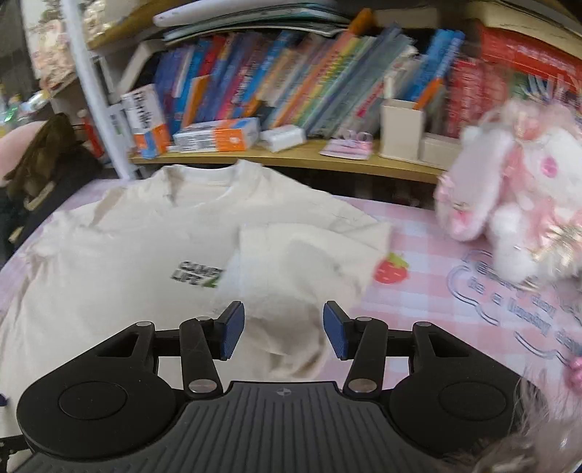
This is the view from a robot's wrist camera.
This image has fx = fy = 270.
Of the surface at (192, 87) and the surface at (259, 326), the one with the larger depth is the surface at (192, 87).
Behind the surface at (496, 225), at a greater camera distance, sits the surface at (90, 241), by 176 mm.
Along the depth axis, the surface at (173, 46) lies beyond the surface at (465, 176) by 166 mm.
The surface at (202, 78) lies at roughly 397 mm from the camera.
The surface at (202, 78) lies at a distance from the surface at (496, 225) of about 477 mm.
